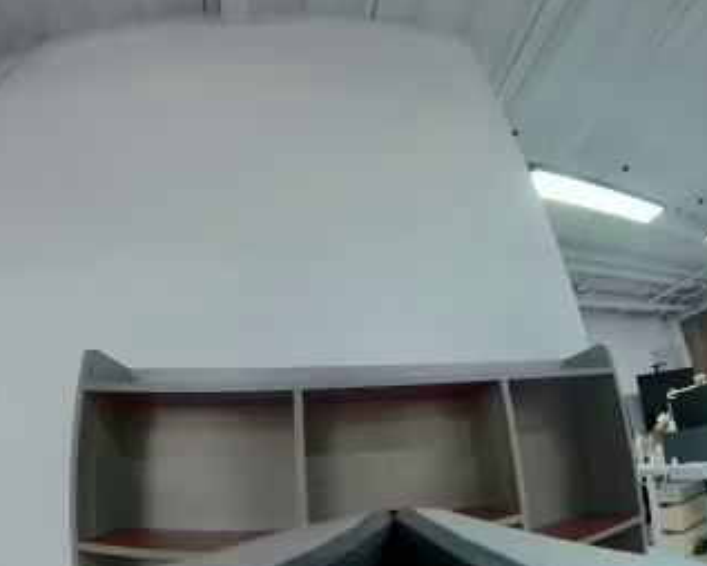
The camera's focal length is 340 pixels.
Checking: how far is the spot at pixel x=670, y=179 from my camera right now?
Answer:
About 221.9 cm.
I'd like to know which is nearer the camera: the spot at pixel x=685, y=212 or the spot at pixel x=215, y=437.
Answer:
The spot at pixel x=215, y=437.
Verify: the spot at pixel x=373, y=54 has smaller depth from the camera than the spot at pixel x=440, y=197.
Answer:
No.
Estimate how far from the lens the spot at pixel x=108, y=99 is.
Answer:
About 90.7 cm.
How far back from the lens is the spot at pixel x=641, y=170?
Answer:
About 219.3 cm.
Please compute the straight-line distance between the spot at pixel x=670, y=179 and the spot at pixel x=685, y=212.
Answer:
About 73.9 cm.
